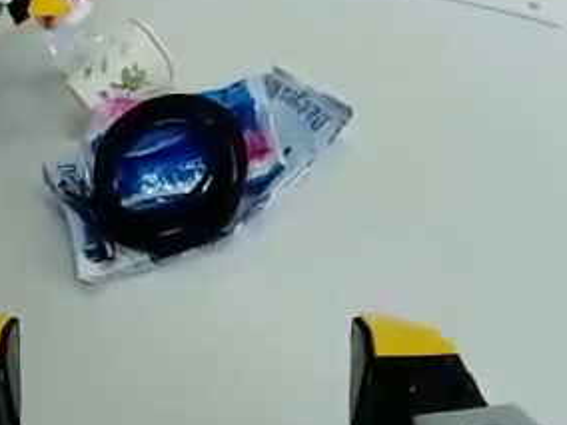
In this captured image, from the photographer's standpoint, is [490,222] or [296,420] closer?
[296,420]

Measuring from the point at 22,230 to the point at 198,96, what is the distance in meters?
0.168

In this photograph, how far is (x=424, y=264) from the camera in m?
0.247

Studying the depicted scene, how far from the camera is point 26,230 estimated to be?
0.274 meters

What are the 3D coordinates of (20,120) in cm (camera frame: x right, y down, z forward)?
(-26.2, -8.7, 35.7)

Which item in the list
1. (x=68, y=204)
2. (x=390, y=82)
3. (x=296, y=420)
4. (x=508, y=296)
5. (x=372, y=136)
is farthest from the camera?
(x=390, y=82)

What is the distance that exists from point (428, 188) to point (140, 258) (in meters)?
0.194

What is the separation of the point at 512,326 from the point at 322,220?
141 mm

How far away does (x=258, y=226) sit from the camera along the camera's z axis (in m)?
0.271

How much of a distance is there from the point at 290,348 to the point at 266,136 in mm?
141

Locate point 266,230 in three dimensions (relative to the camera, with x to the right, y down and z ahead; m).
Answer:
(-0.010, 0.011, 0.270)

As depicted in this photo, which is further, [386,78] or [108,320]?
[386,78]

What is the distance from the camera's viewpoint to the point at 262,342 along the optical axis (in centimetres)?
22.5

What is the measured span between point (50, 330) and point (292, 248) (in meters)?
0.159

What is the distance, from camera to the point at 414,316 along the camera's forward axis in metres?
0.228

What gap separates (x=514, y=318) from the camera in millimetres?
219

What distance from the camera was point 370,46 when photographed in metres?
0.385

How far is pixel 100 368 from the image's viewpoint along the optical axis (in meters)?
0.215

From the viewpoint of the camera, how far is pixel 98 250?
245 mm

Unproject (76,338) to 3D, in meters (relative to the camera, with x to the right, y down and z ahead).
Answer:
(-0.118, 0.081, 0.225)

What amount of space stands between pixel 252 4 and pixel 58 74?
0.245m

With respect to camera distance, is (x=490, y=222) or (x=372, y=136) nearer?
(x=490, y=222)

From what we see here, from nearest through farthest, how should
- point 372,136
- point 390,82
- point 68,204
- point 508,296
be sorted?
1. point 508,296
2. point 68,204
3. point 372,136
4. point 390,82
